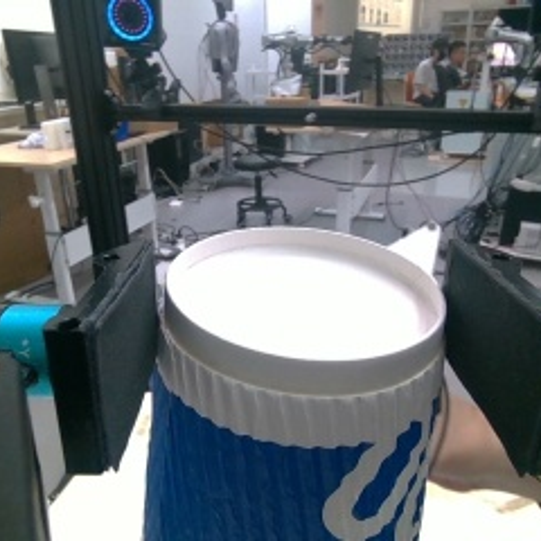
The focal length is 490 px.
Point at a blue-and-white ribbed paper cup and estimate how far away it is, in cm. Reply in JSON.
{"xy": [298, 377], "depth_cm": 7.9}
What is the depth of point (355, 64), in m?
2.733
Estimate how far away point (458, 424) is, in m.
0.305
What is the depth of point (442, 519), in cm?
54.4
